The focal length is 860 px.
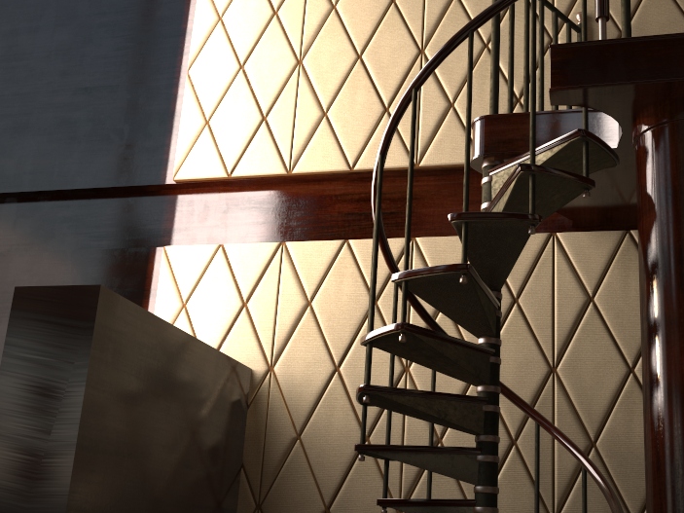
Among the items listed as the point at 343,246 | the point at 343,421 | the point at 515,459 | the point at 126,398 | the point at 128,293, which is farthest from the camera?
the point at 128,293

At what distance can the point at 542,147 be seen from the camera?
292 cm

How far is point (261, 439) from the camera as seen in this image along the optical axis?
12.0ft

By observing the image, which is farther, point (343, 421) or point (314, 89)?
point (314, 89)

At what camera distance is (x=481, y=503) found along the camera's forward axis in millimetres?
2750

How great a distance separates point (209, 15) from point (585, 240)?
2.25 meters

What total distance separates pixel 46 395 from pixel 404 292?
1.13m

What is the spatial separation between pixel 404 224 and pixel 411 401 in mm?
1271

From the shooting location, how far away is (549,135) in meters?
3.07

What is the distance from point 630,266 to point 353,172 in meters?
1.31

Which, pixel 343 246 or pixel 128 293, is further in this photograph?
pixel 128 293

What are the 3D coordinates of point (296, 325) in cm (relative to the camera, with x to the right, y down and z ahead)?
(-20, 30, 380)

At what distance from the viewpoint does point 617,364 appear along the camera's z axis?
3.34 meters

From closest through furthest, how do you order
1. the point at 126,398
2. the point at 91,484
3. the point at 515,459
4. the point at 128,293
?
the point at 91,484, the point at 126,398, the point at 515,459, the point at 128,293

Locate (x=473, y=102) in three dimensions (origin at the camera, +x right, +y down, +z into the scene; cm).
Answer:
(59, -69, 391)

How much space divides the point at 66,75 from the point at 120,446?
102 inches

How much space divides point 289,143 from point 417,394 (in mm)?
1708

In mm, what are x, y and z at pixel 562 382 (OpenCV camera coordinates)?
(881, 500, 3385)

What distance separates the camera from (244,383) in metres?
3.70

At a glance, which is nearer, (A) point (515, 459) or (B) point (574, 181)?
(B) point (574, 181)

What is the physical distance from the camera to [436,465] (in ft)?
9.31

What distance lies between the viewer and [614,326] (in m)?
3.39

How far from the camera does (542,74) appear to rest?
11.6 feet
